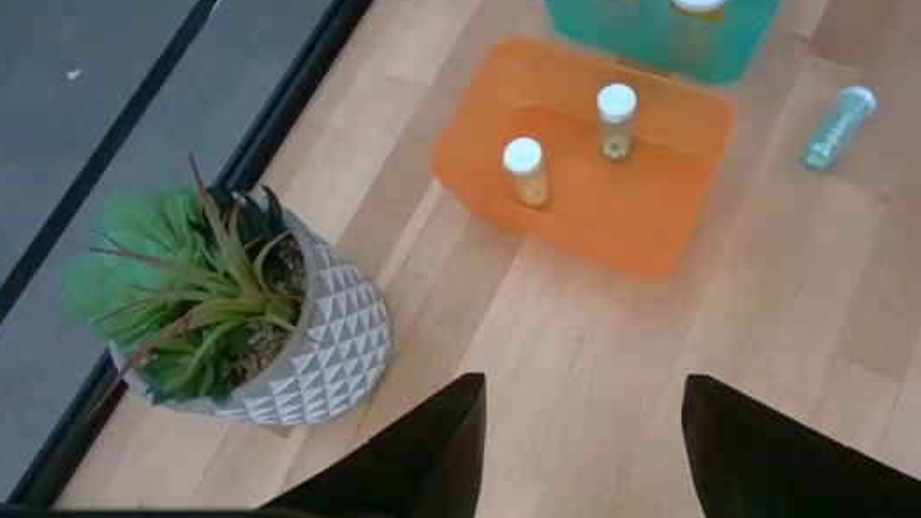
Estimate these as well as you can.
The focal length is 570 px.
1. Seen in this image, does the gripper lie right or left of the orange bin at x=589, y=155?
left
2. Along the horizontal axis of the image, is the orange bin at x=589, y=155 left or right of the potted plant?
right
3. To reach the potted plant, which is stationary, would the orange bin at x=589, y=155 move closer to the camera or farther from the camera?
closer
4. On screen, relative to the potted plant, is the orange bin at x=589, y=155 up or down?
up
